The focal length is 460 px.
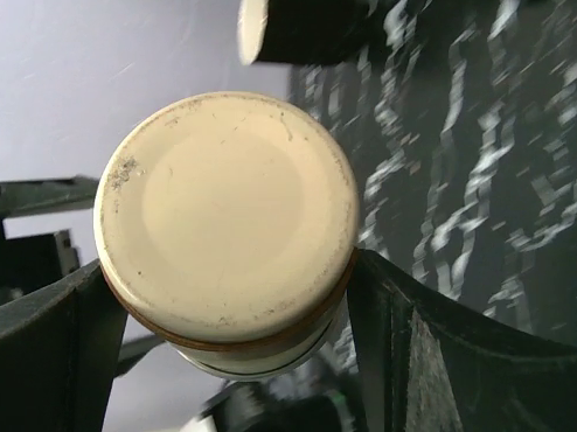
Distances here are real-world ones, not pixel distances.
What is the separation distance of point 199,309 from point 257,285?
13mm

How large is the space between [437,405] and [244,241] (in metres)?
0.050

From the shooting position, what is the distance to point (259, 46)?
1.337ft

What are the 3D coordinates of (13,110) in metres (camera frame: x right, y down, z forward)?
(-0.356, -0.137, 0.572)

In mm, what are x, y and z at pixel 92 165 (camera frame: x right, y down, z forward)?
(-273, -71, 625)

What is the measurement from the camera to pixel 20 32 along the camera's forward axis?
0.551 meters

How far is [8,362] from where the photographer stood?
7.1 cm

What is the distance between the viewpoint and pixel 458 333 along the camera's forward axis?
0.080 meters

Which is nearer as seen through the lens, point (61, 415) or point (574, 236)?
point (61, 415)

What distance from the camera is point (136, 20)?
59.5 cm

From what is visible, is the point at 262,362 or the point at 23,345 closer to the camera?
the point at 23,345

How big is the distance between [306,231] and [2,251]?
0.245 m

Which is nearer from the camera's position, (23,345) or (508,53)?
(23,345)

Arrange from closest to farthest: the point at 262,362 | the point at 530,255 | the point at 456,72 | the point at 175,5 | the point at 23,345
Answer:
the point at 23,345 < the point at 262,362 < the point at 530,255 < the point at 456,72 < the point at 175,5

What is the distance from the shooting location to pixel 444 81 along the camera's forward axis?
13.86 inches

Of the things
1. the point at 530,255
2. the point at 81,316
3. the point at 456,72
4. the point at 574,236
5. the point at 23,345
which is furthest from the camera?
the point at 456,72

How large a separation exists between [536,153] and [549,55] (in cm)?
5.7

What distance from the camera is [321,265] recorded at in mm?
101

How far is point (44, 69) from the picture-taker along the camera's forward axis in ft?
1.877

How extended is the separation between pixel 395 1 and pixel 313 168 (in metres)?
0.356

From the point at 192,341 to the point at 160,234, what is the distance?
25 mm

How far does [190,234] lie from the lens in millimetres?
103

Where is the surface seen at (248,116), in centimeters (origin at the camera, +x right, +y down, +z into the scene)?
(-1.0, -2.5, 11.6)
